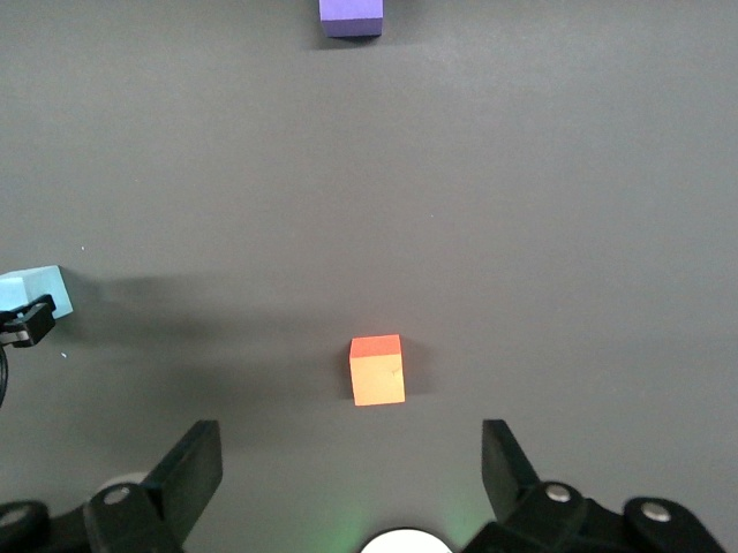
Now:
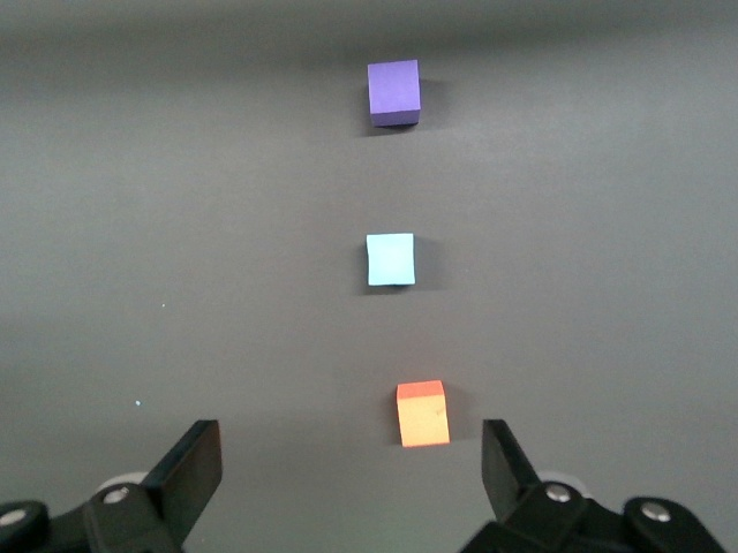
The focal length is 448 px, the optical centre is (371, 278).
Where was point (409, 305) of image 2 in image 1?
[366, 254]
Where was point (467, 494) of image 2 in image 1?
[421, 447]
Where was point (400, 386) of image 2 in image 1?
[354, 341]
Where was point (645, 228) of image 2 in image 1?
[631, 174]
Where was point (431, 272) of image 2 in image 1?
[392, 217]
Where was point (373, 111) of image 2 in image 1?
[324, 16]
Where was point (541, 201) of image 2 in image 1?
[520, 138]
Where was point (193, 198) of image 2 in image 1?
[107, 120]
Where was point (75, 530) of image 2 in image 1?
on the gripper
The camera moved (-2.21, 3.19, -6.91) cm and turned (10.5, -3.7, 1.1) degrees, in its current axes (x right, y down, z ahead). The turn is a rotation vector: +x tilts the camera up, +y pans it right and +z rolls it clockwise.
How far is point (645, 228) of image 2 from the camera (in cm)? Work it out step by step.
In image 1: (631, 174)
Lens distortion: small
Corrected for the turn = (631, 174) rotated by (-10.5, 3.7, -1.1) degrees = (662, 250)
Shift in y = 250 - 228 = 22 px
Pixels from centre = 250 - 278 = -28 px
Depth = (focal length * move down - pixels from centre * move ahead) / shift = (448 * 3.19 - (-28) * (-6.91)) / 22 = (1429.12 - 193.48) / 22 = 1235.64 / 22 = 56.2 cm
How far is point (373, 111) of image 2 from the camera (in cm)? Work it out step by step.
In image 1: (324, 16)
Lens distortion: small
Corrected for the turn = (324, 16) rotated by (-10.5, 3.7, -1.1) degrees = (352, 118)
Shift in x = 352 - 373 = -21 px
Pixels from centre = 352 - 371 = -19 px
Depth = (focal length * move right - pixels from centre * move ahead) / shift = (448 * (-2.21) - (-19) * (-6.91)) / (-21) = (-990.08 - 131.29) / (-21) = -1121.37 / (-21) = 53.4 cm
